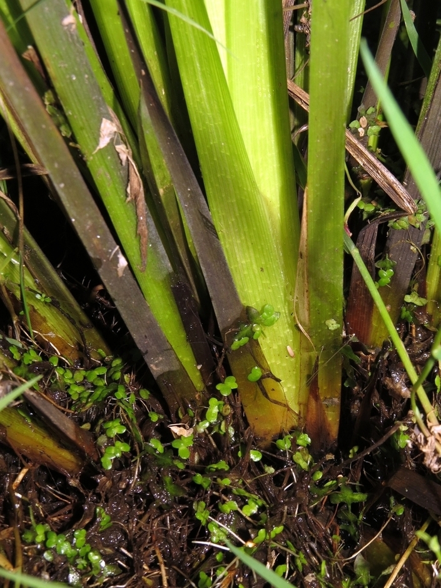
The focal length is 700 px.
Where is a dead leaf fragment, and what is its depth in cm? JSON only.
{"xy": [137, 199], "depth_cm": 26.3}
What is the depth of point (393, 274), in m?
0.332
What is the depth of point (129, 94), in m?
0.268
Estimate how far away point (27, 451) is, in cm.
31.1
